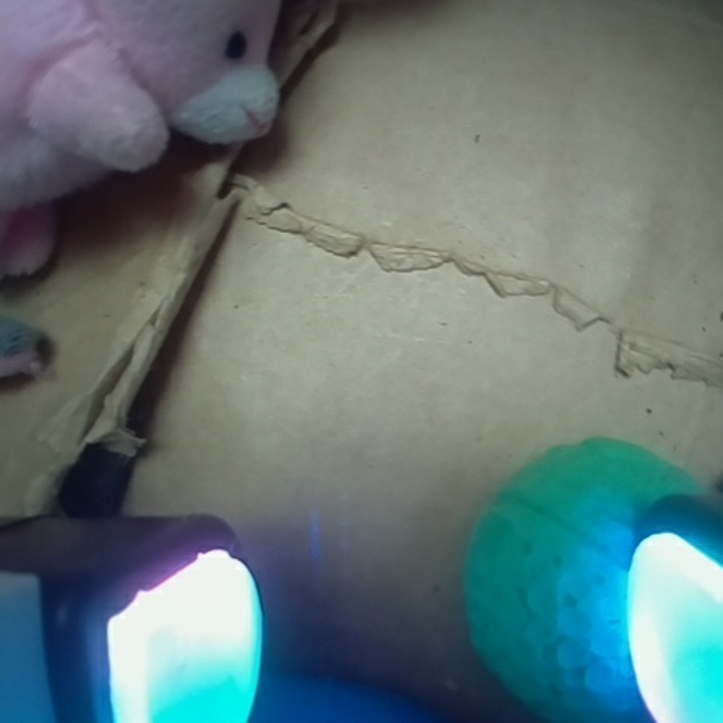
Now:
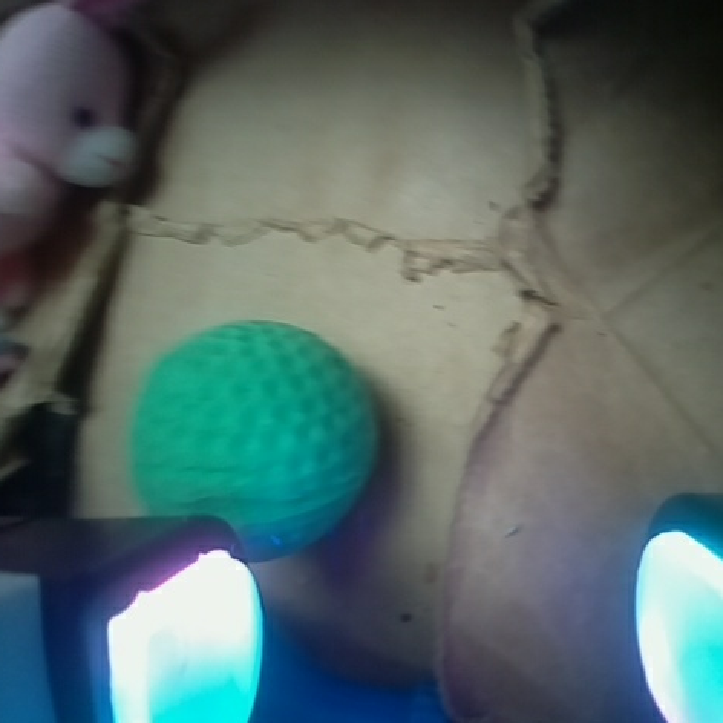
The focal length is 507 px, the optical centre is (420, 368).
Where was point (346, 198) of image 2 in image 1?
[557, 256]
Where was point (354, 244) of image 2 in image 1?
[558, 314]
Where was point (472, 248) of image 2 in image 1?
[698, 358]
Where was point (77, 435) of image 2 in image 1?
[133, 481]
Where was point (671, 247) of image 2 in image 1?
out of view
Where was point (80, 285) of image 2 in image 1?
[168, 280]
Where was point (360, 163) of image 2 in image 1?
[576, 218]
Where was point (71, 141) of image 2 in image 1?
[210, 75]
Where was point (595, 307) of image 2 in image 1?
out of view
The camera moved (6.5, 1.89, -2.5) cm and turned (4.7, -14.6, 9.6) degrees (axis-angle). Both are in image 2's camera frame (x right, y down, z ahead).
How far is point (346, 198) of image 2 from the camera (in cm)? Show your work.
Same point in image 1: (557, 256)
Lens distortion: small
With the camera's turn undone = (557, 256) rotated by (-4.7, 14.6, -9.6) degrees = (685, 255)
Disparity in x = 685 − 346 = 339 px
Pixels from centre = 685 − 420 = 265 px
Depth = (focal length × move right − pixels from centre × move ahead) ÷ disparity = (507 × 6.5 − 265 × (-2.5)) ÷ 339 = (3295.5 − (-662.5)) ÷ 339 = 3958 ÷ 339 = 11.7 cm
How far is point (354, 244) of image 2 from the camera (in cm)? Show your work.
Same point in image 1: (558, 314)
Lens distortion: small
With the camera's turn undone = (558, 314) rotated by (-4.7, 14.6, -9.6) degrees = (699, 316)
Disparity in x = 699 − 354 = 345 px
Pixels from centre = 699 − 420 = 279 px
Depth = (focal length × move right − pixels from centre × move ahead) ÷ disparity = (507 × 6.5 − 279 × (-2.5)) ÷ 345 = (3295.5 − (-697.5)) ÷ 345 = 3993 ÷ 345 = 11.6 cm
